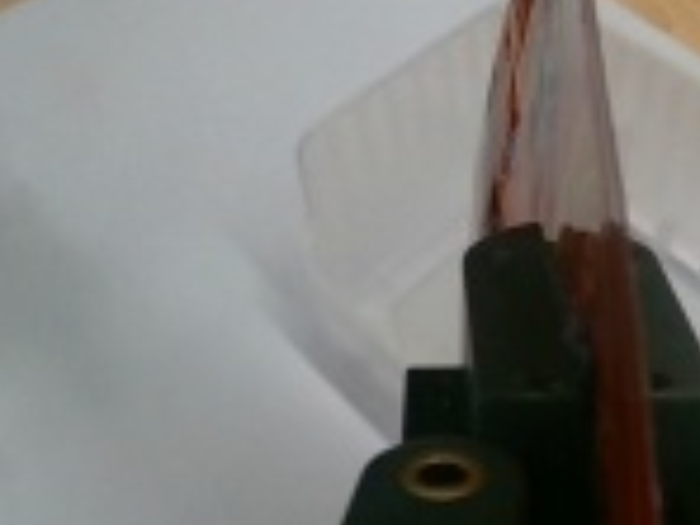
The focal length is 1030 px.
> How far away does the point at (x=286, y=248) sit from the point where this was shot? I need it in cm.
~46.9 cm
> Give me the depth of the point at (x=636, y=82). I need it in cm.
~39.9 cm
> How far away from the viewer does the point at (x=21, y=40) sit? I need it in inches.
~22.7 in
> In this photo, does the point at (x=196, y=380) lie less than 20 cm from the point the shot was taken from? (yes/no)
no
